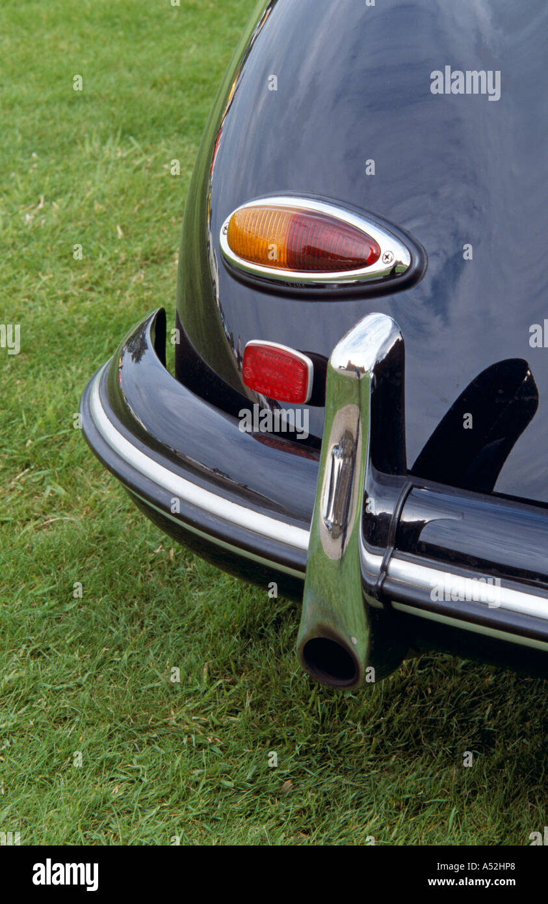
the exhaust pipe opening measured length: 2.0 inches.
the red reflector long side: 2.5 inches.
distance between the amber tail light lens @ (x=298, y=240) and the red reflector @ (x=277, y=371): 4.3 inches.
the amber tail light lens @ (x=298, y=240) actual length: 4.9 inches.
